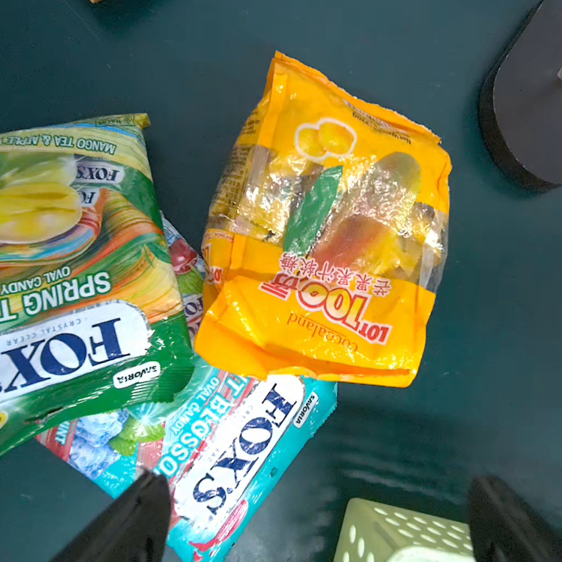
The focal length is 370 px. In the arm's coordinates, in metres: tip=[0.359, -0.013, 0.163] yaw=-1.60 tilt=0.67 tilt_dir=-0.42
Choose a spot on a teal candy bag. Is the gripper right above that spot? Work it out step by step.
Teal candy bag: pixel (238, 454)
Spot straight below the gripper: (256, 412)
Error right in the picture ~ -0.009 m
Error up in the picture ~ -0.022 m
Picture right, in the arm's axes = (cos(yaw), sin(yaw)) = (cos(-1.60), sin(-1.60)) = (-0.029, -1.000)
Picture up, in the arm's axes = (-sin(yaw), cos(yaw)) = (1.000, -0.029)
Move = error right * picture right + error up * picture up = -0.009 * (-0.029, -1.000) + (-0.022) * (1.000, -0.029) = (-0.022, 0.010) m
Target = tip + move = (0.359, -0.013) + (-0.022, 0.010) = (0.337, -0.003) m
Distance to move = sqrt((-0.022)**2 + 0.010**2) = 0.024 m
Lined up (within 0.02 m)? 0.024 >= 0.02, so no
